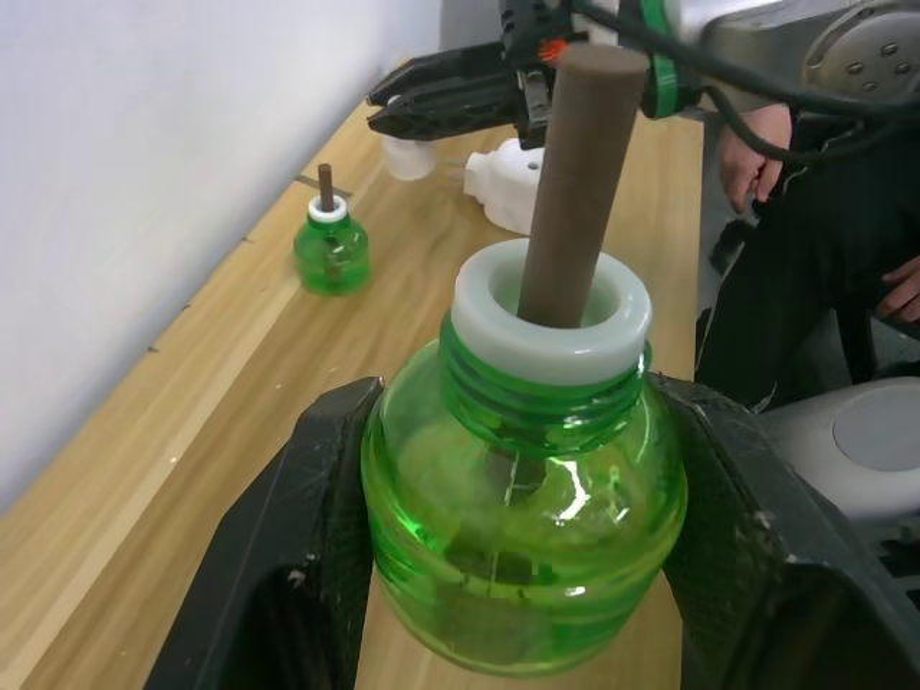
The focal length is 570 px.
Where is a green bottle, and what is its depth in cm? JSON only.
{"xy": [518, 545], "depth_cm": 6.5}
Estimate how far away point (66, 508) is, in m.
0.250
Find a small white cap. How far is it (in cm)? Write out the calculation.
Pixel: (408, 155)
Opposite edges: (384, 158), (436, 158)
Span in pixels = 436 - 384 = 52 px
Real span ~ 2.8 cm
Depth = focal length * real span / span in pixels = 570 * 2.8 / 52 = 30.7 cm
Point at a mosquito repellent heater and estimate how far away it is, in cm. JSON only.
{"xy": [502, 180], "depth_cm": 37.7}
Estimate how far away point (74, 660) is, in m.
0.215
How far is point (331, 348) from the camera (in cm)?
31.8
